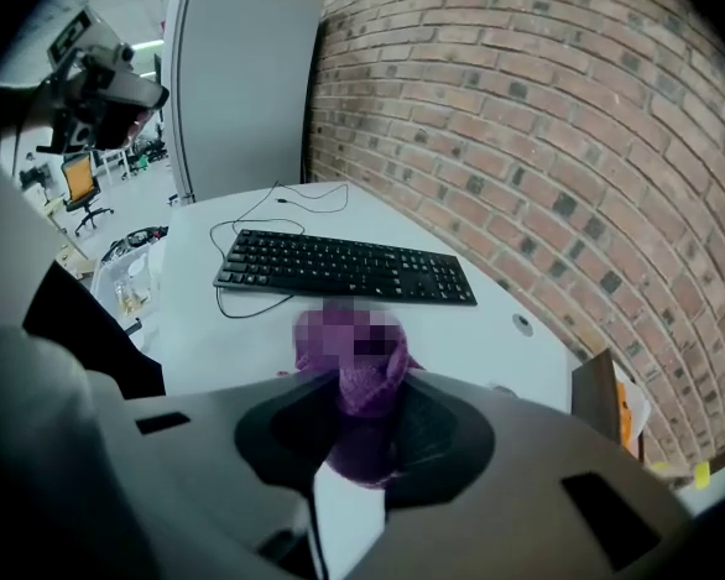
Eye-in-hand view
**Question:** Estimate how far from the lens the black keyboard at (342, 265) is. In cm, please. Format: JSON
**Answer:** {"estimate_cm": 30}

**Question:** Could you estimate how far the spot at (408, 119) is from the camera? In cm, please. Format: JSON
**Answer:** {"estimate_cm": 39}

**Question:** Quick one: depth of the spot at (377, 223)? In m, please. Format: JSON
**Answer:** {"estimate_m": 0.47}

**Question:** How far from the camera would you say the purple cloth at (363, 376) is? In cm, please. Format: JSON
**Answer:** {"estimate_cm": 9}

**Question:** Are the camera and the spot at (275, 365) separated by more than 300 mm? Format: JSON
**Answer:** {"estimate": false}

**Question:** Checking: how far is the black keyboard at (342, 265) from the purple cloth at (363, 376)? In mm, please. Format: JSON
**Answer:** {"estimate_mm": 226}

